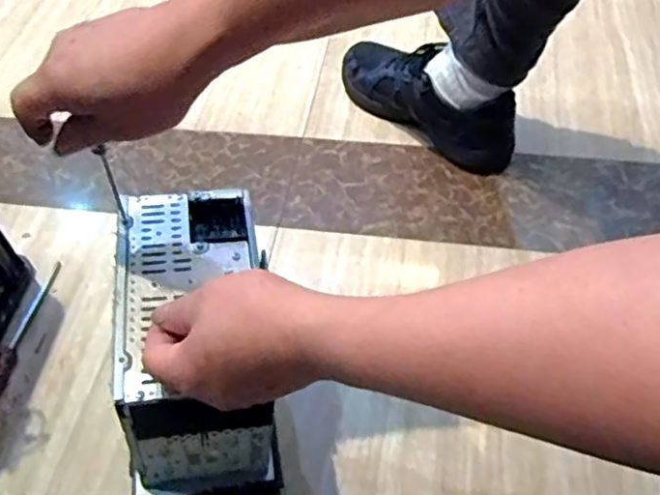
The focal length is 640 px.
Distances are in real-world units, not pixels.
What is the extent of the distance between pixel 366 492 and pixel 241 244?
246 mm

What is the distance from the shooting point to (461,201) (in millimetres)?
756

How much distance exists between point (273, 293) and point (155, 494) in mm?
278

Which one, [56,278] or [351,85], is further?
[351,85]

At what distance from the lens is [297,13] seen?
351 mm

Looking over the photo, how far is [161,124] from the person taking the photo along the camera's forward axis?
38.3 centimetres

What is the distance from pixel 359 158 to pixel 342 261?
162 millimetres

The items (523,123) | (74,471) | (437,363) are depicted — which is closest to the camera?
(437,363)

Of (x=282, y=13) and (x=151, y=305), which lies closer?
(x=282, y=13)

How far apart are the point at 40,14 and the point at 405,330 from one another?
1.035 metres

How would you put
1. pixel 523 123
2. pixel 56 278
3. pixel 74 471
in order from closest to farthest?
pixel 74 471, pixel 56 278, pixel 523 123

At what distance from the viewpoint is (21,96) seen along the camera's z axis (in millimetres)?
380

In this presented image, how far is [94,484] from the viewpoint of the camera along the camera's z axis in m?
0.587

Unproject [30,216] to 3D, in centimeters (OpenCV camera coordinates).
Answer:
(-36.7, -3.8, 78.3)

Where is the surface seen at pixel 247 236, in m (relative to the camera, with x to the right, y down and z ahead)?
(-0.064, -0.009, 0.498)

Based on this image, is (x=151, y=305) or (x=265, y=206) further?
(x=265, y=206)

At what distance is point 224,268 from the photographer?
0.476 metres

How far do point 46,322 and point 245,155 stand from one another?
1.019 ft

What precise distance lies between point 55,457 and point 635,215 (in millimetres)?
654

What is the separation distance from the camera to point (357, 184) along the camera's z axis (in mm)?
781

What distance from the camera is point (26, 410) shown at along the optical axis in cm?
62.8

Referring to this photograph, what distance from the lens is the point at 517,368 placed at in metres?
0.253

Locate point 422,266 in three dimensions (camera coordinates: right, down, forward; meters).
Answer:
(0.101, 0.021, 0.701)
